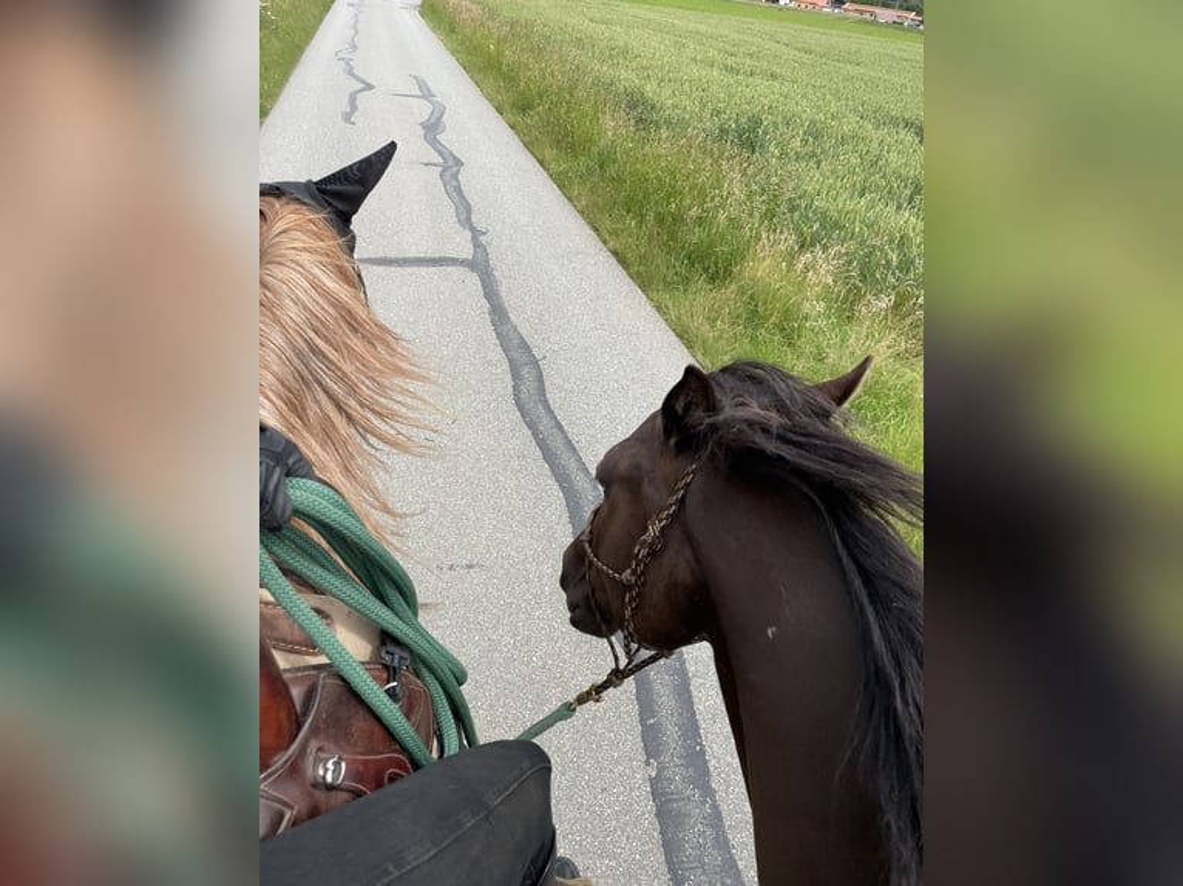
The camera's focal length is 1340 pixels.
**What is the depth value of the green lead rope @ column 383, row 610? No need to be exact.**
1.6 meters

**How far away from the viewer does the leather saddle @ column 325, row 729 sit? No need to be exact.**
1.5 meters

